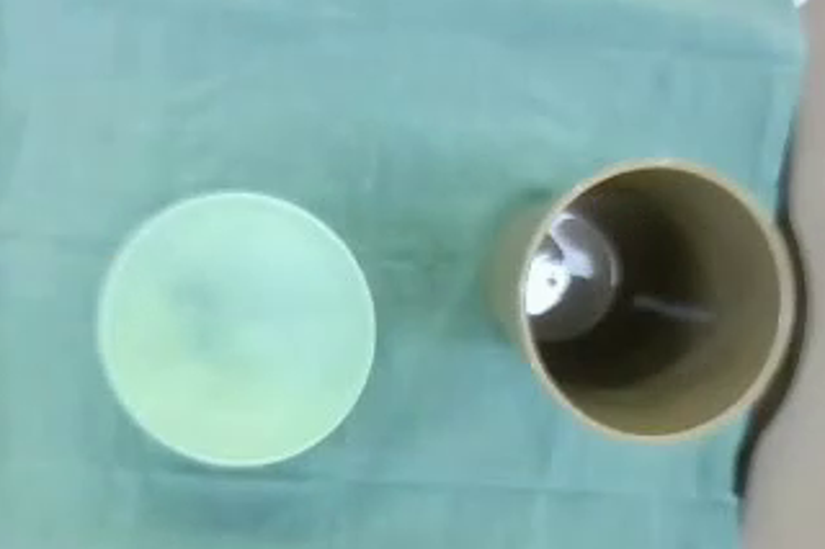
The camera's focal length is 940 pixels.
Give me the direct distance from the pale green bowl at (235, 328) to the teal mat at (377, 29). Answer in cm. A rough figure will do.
Approx. 15 centimeters

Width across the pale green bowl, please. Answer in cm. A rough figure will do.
Approx. 12 centimeters

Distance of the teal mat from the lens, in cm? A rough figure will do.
Approx. 40 centimeters

